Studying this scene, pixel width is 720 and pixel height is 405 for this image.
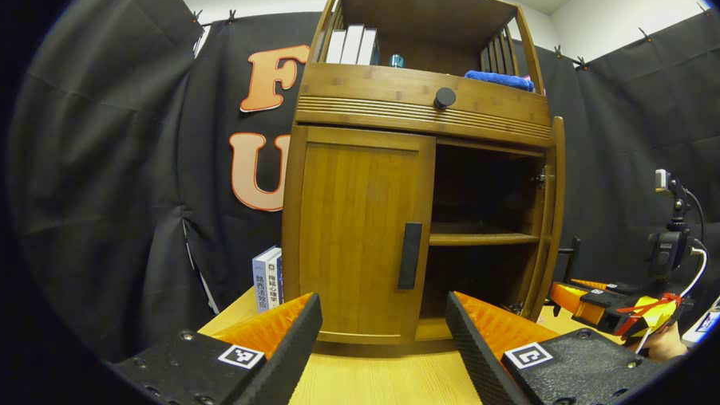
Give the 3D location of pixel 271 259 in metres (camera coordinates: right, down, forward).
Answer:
(-0.229, 0.172, 0.622)

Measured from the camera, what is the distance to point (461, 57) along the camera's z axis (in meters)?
0.811

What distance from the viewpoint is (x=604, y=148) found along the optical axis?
0.769 meters

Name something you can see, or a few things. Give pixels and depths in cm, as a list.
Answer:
- blue cloth (500, 80): 47.1 cm
- drawer knob (445, 97): 41.3 cm
- shoe cabinet (429, 153): 46.1 cm

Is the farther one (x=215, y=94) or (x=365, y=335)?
(x=215, y=94)

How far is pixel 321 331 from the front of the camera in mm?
501

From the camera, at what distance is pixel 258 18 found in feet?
2.793

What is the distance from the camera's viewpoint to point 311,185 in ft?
1.516

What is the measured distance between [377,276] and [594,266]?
128.3 cm

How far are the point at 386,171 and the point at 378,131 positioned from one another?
86mm

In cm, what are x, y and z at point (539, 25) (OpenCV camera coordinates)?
(161.7, -179.6, 133.7)

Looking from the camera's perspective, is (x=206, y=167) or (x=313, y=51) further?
(x=206, y=167)

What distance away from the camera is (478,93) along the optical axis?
1.468 feet

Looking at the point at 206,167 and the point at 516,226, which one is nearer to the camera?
the point at 516,226

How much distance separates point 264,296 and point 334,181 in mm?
414

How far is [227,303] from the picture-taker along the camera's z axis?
3.324ft

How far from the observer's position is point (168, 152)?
2.538 feet

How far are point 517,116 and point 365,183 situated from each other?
367mm
